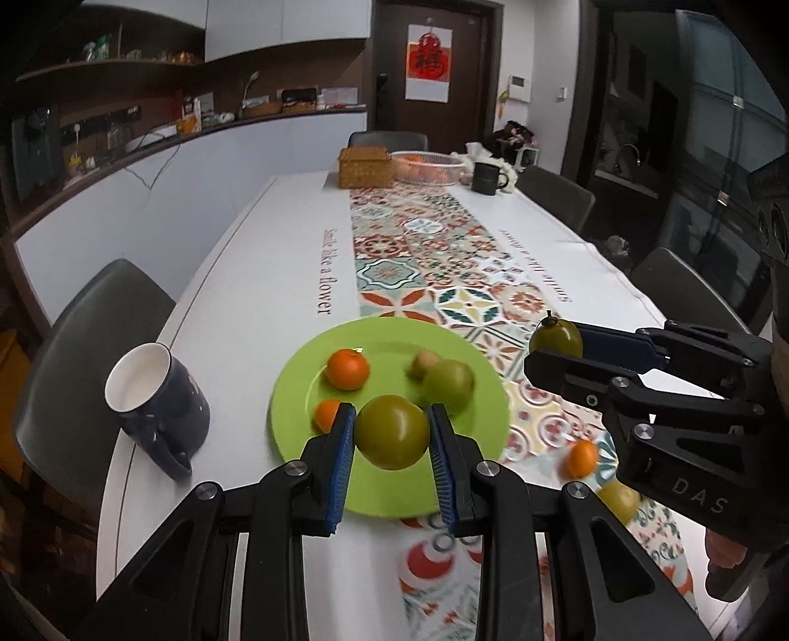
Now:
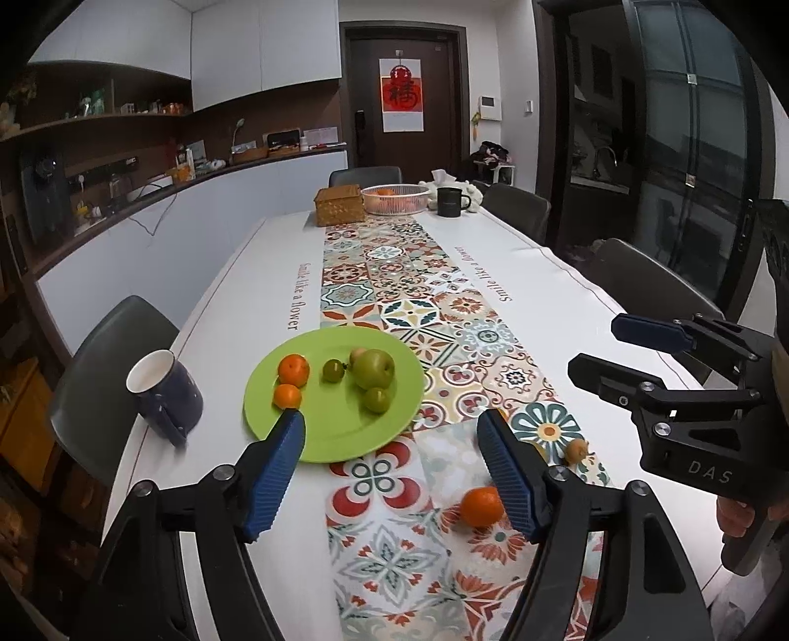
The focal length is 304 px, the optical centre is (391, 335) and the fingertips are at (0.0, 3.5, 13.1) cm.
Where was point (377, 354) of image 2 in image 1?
[463, 369]
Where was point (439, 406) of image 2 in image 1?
[521, 432]
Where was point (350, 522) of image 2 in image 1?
[430, 586]
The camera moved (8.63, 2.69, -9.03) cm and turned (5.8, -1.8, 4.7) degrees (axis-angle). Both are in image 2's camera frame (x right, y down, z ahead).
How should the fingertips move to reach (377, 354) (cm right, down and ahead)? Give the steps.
Same point in image 1: (463, 369)
Lens distortion: small
Without the rotation = (463, 369) rotated by (-5.8, 1.8, -4.7) degrees = (478, 394)
Disparity in x = 478 − 377 = 101 px
Pixels from centre = 478 − 391 = 87 px
Depth = (focal length × move right − pixels from centre × move ahead) / disparity = (304 × 8.63 − 87 × (-9.03)) / 101 = (2623.52 − (-785.61)) / 101 = 3409.13 / 101 = 33.8 cm
Right of the camera = (x − centre x) × depth / focal length = (377 − 391) × 33.8 / 304 = -1.6 cm
Down from the camera = (y − centre y) × depth / focal length = (354 − 335) × 33.8 / 304 = 2.1 cm
Offset = (right, down, depth) − fingertips = (-1.6, 2.1, 33.8) − (0.0, 3.5, 13.1) = (-1.6, -1.4, 20.7) cm
Is that point where the fingertips would close? no
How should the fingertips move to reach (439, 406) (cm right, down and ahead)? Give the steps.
Same point in image 1: (521, 432)
Lens distortion: too large to triangulate
Estimated depth ≈ 33.9 cm
Right of the camera ≈ 5.6 cm
Down from the camera ≈ 8.1 cm
Offset = (right, down, depth) − fingertips = (5.6, 8.1, 33.9) − (0.0, 3.5, 13.1) = (5.6, 4.6, 20.8) cm
Is that point where the fingertips would close? no
